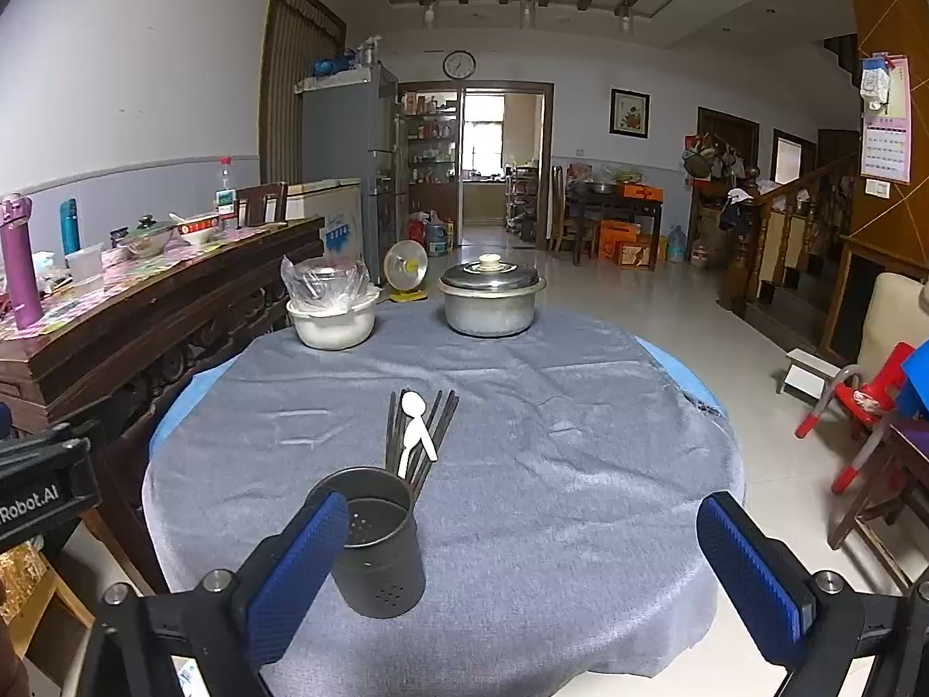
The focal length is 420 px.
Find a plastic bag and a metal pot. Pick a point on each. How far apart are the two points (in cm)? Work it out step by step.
Plastic bag: pixel (324, 285), depth: about 67.2 cm
Metal pot: pixel (487, 295), depth: about 74.4 cm
Offset in the image plane: about 28.5 cm
Depth offset = 74.4 - 67.2 = 7.2 cm
Distance = sqrt(offset in the image plane^2 + depth offset^2) = sqrt(28.5^2 + 7.2^2) = 29.4 cm
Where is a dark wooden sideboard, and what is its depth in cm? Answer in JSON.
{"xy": [214, 320], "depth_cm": 64.0}
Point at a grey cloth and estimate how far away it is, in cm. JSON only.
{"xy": [571, 477], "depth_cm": 45.4}
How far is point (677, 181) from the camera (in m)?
4.63
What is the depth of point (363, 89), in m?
2.49
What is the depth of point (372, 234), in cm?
292.3
